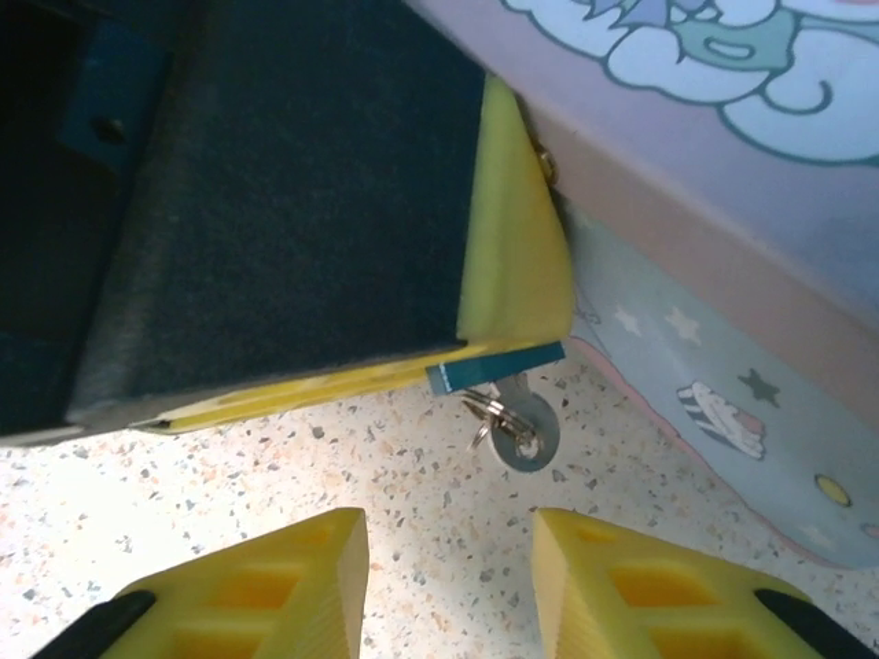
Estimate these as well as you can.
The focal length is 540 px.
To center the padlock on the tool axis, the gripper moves 0.7 cm to the right and 3.0 cm up.
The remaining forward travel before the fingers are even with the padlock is 0.5 cm.
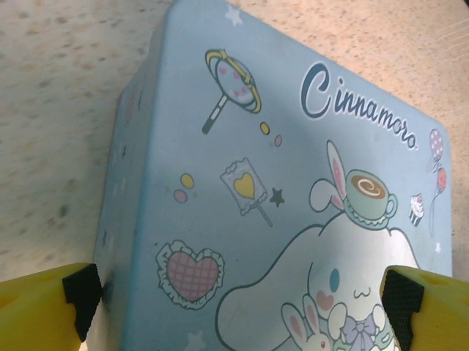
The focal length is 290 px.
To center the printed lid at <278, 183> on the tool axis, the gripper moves 1.3 cm to the right and 2.6 cm up.
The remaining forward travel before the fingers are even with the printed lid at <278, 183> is 1.8 cm.
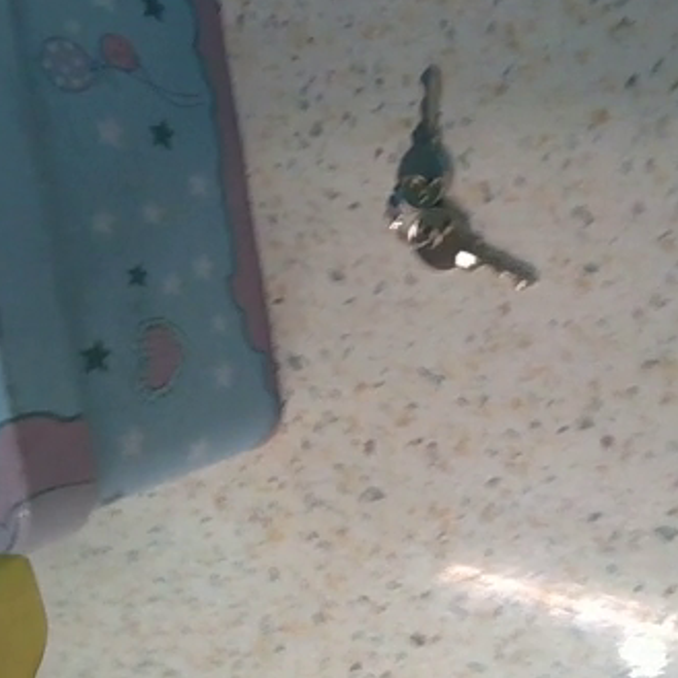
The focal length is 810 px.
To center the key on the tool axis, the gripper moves 0.2 cm to the right and 0.9 cm up.
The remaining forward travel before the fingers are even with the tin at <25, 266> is 6.8 cm.
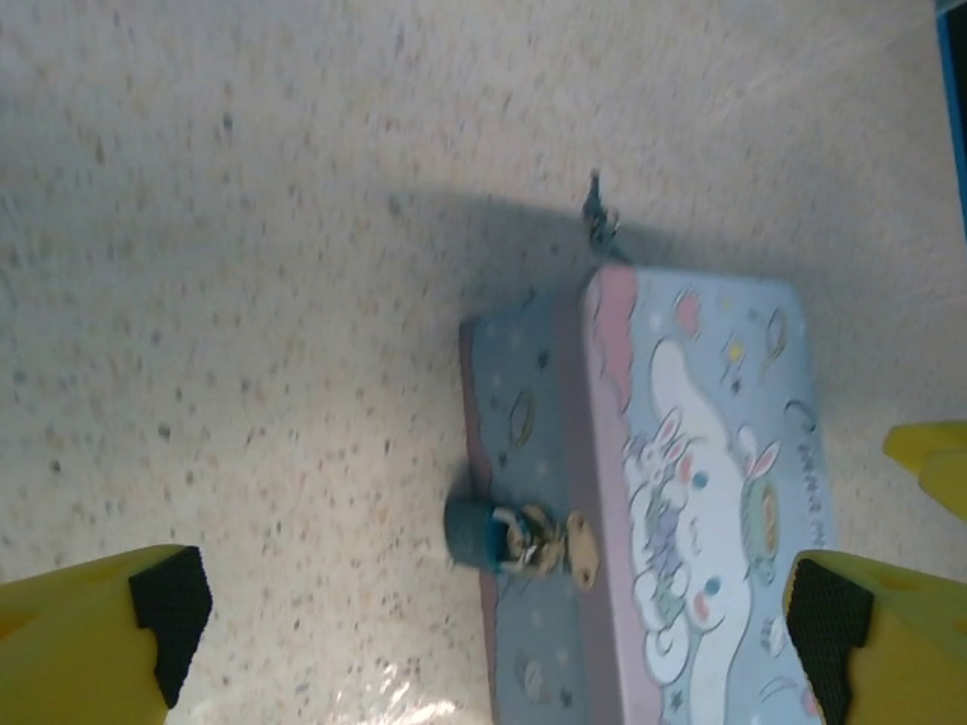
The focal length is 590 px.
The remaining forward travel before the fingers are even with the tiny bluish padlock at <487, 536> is 8.7 cm.
